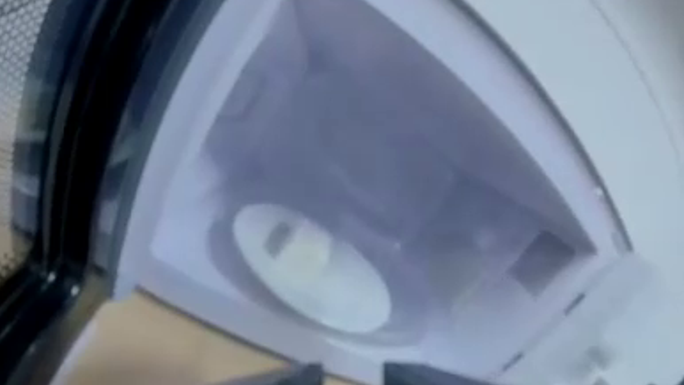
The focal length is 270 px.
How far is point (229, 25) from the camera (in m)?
0.093
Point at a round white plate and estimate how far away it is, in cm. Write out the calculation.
Position in the image: (307, 268)
Edge pixels: (233, 222), (388, 318)
Apparent size = sqrt((388 - 233)^2 + (318 - 222)^2) = 182 px
Physical size: about 14.4 cm
Depth = focal length * physical size / apparent size = 270 * 14.4 / 182 = 21.4 cm
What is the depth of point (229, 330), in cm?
17.1
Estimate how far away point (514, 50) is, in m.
0.111
